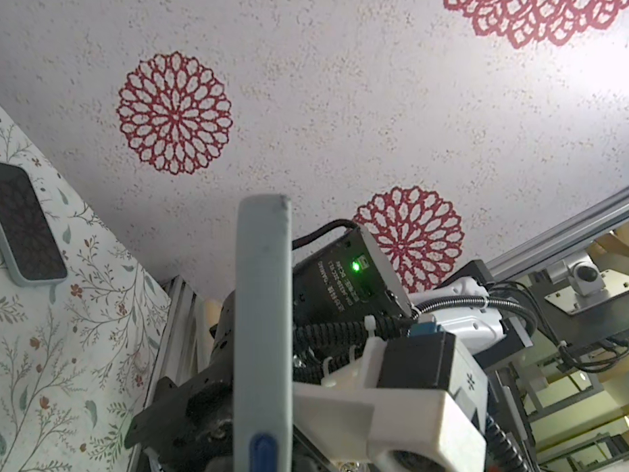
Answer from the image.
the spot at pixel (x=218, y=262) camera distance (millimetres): 758
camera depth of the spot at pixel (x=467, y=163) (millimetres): 739
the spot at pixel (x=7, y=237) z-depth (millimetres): 438
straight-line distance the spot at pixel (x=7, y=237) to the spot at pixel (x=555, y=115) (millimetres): 748
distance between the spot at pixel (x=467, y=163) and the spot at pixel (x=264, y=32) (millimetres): 364
